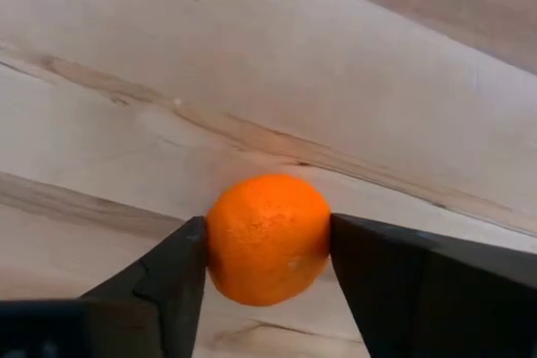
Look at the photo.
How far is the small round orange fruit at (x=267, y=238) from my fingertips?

1.4 centimeters.

